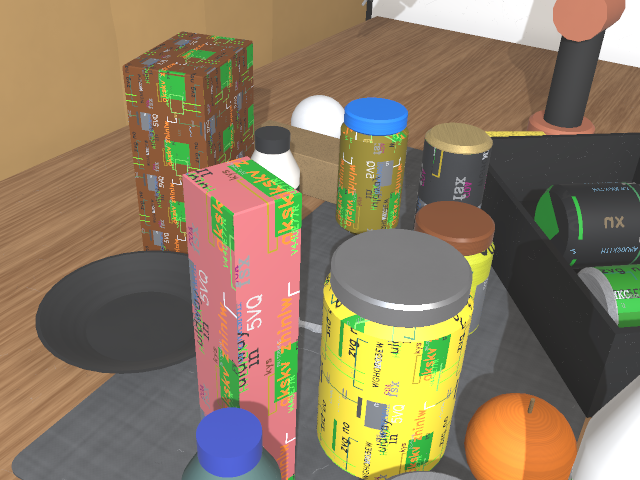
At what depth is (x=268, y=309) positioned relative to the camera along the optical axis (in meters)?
0.331

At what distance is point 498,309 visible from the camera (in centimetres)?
58.1

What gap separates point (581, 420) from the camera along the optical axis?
1.573 ft

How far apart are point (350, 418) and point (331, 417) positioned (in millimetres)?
18

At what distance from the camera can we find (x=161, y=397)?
483 mm

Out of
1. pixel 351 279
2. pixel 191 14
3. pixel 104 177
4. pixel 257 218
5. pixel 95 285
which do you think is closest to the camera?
pixel 257 218

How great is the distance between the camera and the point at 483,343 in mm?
544

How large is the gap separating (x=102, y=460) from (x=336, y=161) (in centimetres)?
37.6

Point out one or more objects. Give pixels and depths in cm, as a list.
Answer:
- box (246, 295): 31.7 cm

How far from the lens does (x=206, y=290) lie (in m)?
0.340

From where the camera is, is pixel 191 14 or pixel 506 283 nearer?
pixel 506 283

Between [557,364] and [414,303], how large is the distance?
0.706 feet

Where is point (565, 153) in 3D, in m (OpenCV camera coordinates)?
(0.250, -0.088, 0.712)

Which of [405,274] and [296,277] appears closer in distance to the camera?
[296,277]

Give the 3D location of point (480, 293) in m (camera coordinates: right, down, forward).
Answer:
(0.120, 0.040, 0.524)

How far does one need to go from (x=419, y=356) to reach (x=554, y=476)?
107 millimetres

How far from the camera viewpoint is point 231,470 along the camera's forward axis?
1.019 ft

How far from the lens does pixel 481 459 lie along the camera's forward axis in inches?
15.79
